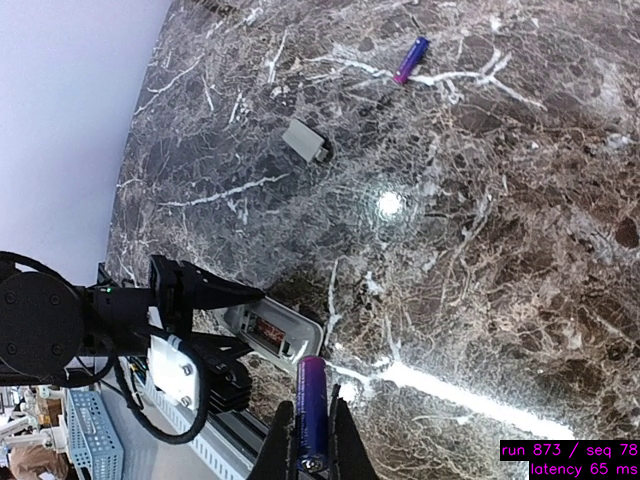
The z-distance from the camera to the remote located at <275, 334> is 11 inches.
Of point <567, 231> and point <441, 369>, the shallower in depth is point <567, 231>.
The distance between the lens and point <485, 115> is 8 inches.
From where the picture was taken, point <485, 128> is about 8 inches away.
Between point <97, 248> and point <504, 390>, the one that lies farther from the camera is point <97, 248>.
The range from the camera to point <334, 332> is 10 inches.
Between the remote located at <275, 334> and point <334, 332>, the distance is 2 inches.
